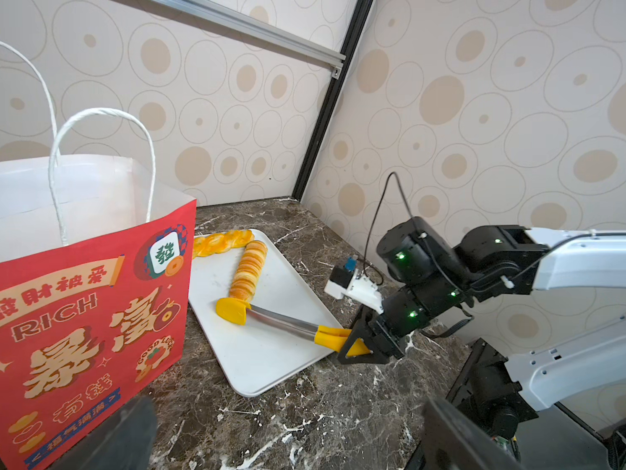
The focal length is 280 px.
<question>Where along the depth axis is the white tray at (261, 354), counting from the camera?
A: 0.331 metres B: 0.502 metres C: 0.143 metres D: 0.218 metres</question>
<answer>B</answer>
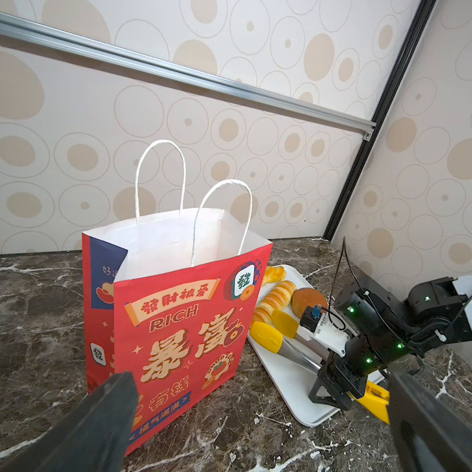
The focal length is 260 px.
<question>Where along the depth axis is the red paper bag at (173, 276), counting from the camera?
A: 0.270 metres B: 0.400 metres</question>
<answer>A</answer>
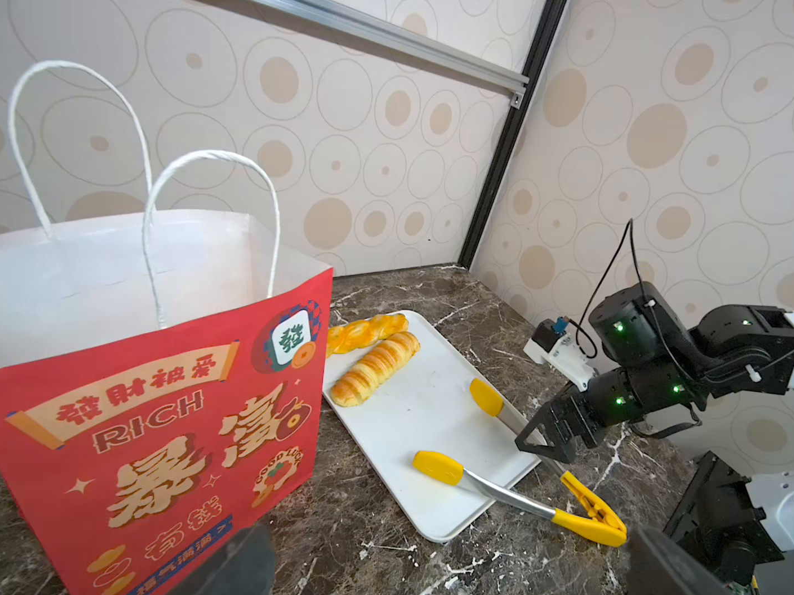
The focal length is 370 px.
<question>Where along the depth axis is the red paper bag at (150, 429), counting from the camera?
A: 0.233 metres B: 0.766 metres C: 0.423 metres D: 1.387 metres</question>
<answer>A</answer>
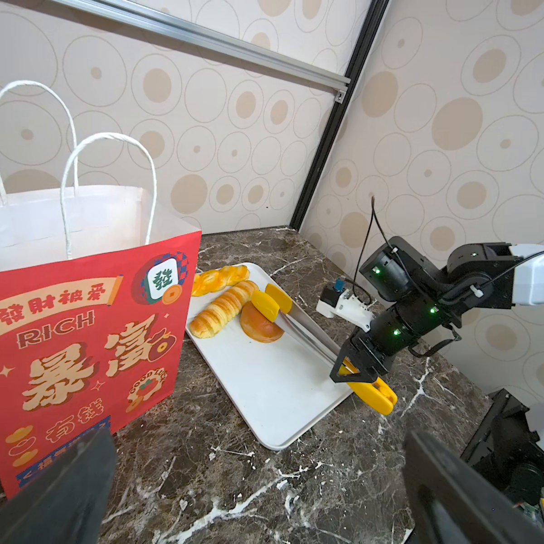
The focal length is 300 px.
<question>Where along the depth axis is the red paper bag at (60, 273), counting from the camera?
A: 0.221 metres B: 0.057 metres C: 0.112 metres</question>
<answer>A</answer>
